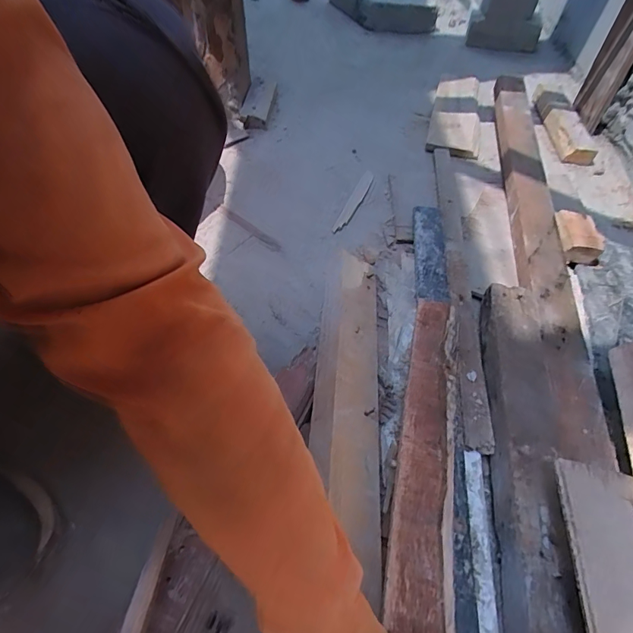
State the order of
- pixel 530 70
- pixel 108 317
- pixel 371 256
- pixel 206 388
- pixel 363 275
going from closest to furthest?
pixel 108 317
pixel 206 388
pixel 363 275
pixel 371 256
pixel 530 70

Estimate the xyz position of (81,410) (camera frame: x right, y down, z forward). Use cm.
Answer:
(-23.0, 9.3, 42.0)

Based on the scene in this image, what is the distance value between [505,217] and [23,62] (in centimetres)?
67.6

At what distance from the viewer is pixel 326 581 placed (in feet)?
0.789

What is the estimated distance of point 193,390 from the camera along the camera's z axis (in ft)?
0.679

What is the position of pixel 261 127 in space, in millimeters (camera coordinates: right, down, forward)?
(-116, -399, 903)

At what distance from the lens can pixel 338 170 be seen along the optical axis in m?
0.863

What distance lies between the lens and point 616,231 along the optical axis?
2.396 ft

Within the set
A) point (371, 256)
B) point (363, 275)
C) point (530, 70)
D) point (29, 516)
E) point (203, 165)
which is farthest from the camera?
point (530, 70)

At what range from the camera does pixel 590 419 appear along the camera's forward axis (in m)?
0.455

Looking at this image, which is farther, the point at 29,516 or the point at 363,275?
the point at 363,275

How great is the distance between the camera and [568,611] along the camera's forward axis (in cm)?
34.6

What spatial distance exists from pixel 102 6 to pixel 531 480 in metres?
0.476

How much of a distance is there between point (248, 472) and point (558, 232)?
60.3 centimetres

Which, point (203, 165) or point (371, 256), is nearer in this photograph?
point (203, 165)

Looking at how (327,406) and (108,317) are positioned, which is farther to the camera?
(327,406)

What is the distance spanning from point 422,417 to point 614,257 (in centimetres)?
45.3

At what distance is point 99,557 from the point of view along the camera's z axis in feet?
1.346

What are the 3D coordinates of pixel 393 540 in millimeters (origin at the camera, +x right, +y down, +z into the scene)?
(62, 179, 343)

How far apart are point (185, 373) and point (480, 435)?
0.365 m

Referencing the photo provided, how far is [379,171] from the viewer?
831mm

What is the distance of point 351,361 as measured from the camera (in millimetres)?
490

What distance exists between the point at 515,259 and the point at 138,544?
601 mm
